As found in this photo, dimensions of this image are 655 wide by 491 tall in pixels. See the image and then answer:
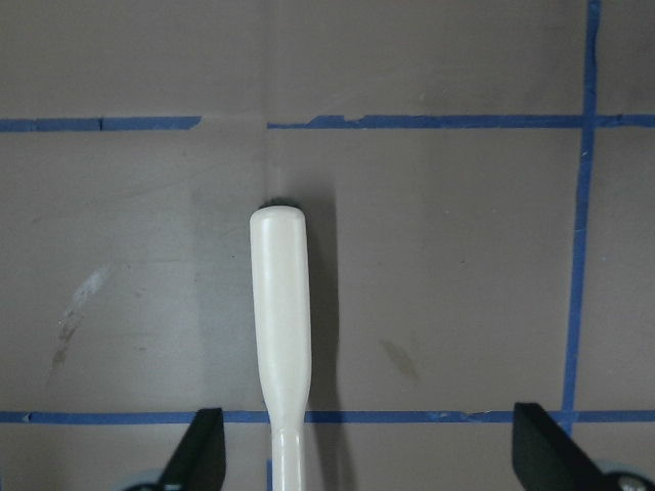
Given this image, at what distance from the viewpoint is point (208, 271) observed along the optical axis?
41.4 cm

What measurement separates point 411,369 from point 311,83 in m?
0.261

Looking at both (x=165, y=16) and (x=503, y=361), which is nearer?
(x=165, y=16)

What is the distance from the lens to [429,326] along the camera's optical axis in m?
0.417

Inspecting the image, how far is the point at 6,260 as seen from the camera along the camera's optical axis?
16.29 inches

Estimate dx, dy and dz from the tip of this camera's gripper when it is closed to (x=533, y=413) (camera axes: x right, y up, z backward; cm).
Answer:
(4.6, 1.0, 2.5)

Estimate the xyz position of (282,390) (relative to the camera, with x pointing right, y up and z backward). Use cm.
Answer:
(-3.6, -11.2, -36.7)

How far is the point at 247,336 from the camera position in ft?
1.376

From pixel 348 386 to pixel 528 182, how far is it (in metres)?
0.235

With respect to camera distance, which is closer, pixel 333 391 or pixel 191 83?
pixel 191 83

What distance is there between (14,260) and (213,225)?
6.98 inches

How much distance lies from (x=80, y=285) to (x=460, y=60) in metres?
0.376

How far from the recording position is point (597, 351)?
418mm

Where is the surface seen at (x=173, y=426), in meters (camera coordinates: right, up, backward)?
(-0.141, -0.163, -0.429)

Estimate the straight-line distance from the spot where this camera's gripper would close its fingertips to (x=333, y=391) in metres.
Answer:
0.274

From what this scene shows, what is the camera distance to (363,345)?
16.51 inches

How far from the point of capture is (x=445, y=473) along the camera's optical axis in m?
0.432

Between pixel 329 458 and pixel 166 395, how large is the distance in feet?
0.516

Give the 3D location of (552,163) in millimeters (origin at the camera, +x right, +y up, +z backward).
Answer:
(188, 70, -401)

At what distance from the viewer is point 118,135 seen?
1.316 feet

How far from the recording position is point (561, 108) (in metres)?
0.396

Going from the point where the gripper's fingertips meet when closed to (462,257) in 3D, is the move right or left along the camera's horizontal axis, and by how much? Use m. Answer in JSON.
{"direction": "right", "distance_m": 0.102}

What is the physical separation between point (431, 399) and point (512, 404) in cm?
7.2

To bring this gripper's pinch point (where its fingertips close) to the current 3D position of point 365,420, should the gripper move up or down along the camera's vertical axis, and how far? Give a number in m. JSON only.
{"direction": "down", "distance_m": 0.100}

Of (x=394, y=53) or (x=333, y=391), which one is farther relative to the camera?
(x=333, y=391)
